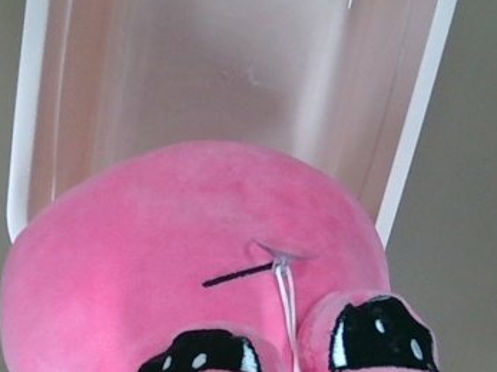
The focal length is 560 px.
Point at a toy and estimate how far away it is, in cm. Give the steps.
Pixel: (199, 289)
Endpoints: (1, 339), (389, 284)
Apparent span = √((389 - 1)² + (339 - 284)²) = 392 px
Physical span ≈ 16.7 cm
Depth = focal length × physical span / apparent span = 560 × 16.7 / 392 = 23.9 cm
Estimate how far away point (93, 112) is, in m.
0.425
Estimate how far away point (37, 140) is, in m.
0.319
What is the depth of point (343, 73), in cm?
45.1
